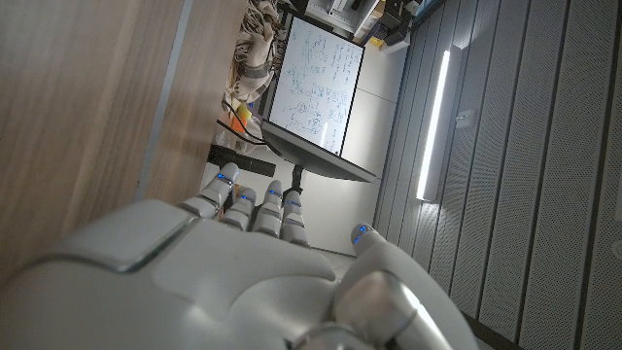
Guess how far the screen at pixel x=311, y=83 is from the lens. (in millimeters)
2079 mm
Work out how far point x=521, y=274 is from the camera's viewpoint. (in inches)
45.4 in
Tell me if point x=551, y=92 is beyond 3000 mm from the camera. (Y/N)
N
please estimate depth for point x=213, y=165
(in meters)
0.551 m
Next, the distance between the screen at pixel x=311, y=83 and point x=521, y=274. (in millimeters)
1964 mm
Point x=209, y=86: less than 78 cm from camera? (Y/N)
Y
